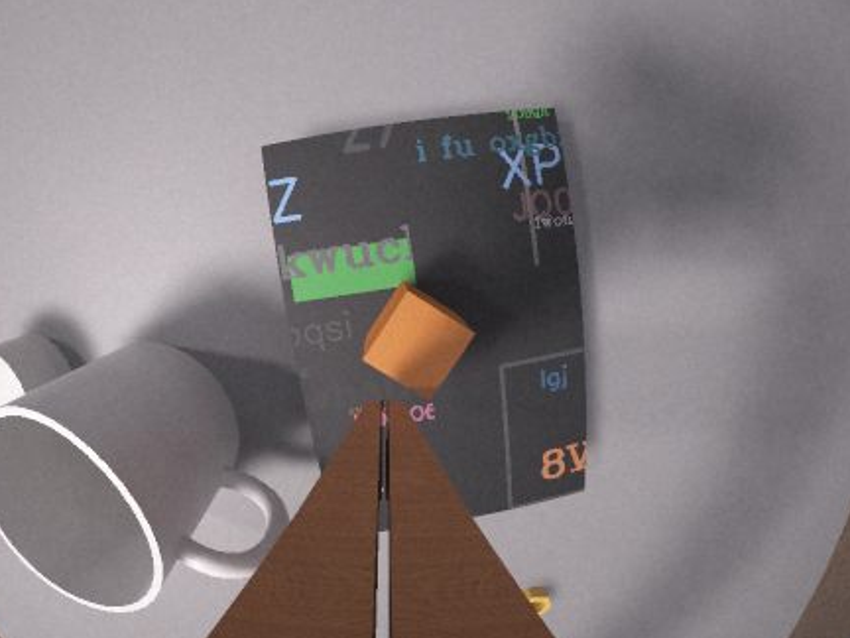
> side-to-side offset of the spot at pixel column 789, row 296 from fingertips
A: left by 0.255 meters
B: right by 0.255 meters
B
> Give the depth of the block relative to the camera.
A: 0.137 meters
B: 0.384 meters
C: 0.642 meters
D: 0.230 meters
A
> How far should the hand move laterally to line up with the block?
right by 0.010 meters
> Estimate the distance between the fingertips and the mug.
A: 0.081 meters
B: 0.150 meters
A
